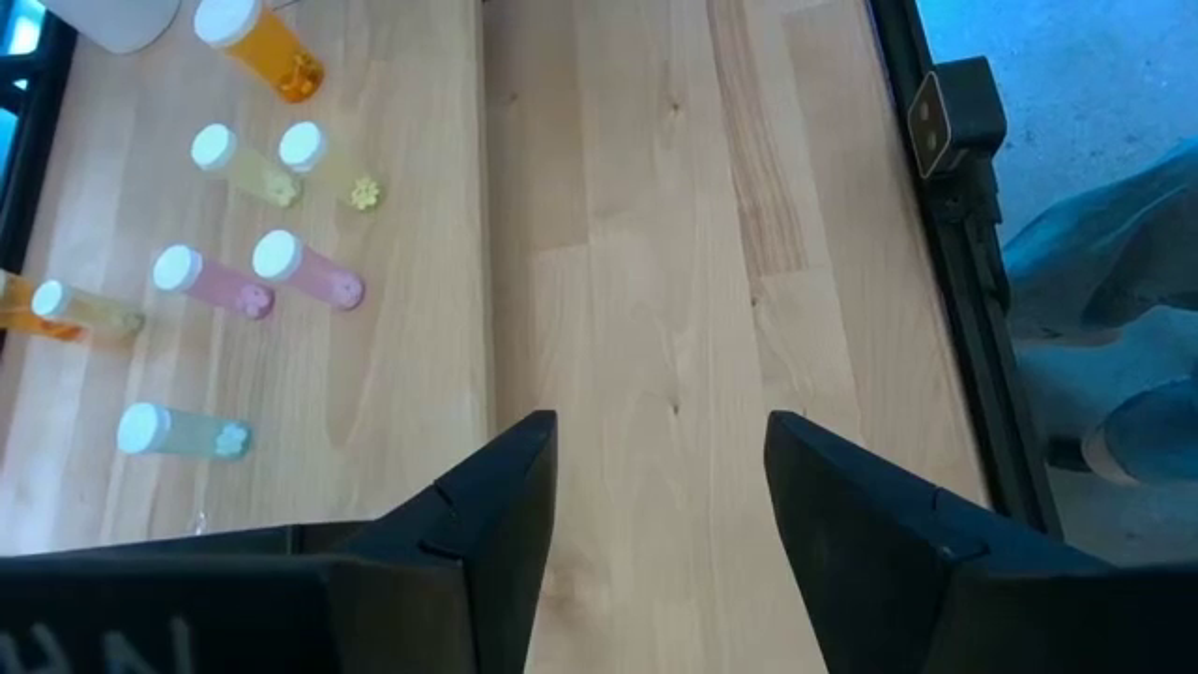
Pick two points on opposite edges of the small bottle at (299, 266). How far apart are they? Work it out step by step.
Actual size ≈ 6.4 cm
Endpoints: (256, 245), (362, 298)
Size in pixels = √((362 - 256)² + (298 - 245)²) = 119 px
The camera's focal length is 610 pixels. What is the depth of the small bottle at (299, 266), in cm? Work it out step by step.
Depth = focal length · actual size / size in pixels = 610 · 6.4 / 119 = 32.8 cm
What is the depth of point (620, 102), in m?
0.41
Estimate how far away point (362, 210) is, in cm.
38.6
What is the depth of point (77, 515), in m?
0.44
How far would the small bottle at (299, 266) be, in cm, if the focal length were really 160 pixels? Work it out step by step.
Depth = focal length · actual size / size in pixels = 160 · 6.4 / 119 = 8.6 cm
